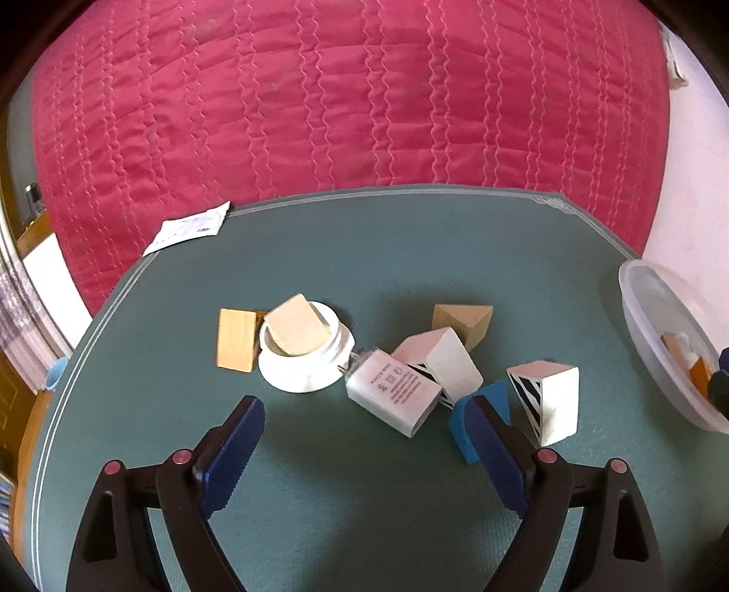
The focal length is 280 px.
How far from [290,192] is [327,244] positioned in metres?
0.20

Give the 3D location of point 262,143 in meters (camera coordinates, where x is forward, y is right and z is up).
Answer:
(0.365, -0.167, 0.284)

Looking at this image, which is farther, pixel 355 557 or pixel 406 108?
pixel 406 108

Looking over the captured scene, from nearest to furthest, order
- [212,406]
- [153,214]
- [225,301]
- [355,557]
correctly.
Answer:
[355,557]
[212,406]
[225,301]
[153,214]

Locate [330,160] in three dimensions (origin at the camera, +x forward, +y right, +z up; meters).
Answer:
(0.399, -0.059, 0.257)

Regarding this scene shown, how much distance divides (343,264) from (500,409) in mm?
191

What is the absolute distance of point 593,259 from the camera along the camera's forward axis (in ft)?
0.86

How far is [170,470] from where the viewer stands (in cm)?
5.6

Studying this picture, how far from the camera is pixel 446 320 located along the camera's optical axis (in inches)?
6.61

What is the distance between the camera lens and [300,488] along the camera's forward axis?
121mm

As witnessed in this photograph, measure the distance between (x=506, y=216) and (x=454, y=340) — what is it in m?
0.28

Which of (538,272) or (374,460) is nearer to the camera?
(374,460)

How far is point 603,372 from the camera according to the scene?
152mm

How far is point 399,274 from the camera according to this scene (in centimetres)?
24.6

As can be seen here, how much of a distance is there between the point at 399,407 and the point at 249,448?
7.2 cm

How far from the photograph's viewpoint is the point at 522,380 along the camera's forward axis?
0.476 feet

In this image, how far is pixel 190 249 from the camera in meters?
0.33

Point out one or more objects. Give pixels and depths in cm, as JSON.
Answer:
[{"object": "green mat", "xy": [318, 254], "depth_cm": 28.1}, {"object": "white rectangular plastic charger", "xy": [394, 393], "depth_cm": 13.7}]
